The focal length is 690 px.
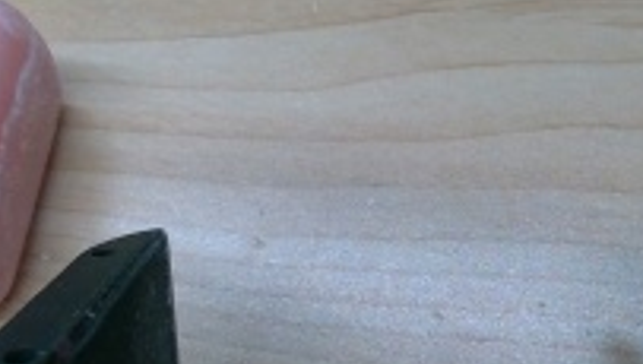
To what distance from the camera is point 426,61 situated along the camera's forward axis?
5.49 inches

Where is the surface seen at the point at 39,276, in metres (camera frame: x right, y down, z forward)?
(-0.049, 0.017, 0.122)

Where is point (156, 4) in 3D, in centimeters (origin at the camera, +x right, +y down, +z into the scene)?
(-3.5, -3.8, 15.5)

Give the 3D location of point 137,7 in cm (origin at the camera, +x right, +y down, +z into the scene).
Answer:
(-4.0, -3.7, 15.6)

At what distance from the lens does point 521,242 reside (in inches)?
4.57

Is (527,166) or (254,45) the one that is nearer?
(527,166)

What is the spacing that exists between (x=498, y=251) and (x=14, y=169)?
82 mm

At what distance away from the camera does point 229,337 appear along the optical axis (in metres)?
0.112

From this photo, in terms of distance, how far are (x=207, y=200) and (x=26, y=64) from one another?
1.49 inches

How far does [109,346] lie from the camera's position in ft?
0.237

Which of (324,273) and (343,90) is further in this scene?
(343,90)

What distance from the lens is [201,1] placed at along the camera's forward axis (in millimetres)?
154

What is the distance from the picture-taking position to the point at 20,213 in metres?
0.118

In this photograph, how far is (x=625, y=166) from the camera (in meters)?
0.122

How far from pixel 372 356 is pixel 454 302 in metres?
0.016

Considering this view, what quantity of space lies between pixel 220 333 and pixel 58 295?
42mm

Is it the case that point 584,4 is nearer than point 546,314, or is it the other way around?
point 546,314

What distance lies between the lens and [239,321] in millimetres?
113

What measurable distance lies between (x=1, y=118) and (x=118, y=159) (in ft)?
0.079

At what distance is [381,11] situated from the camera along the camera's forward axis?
148 millimetres
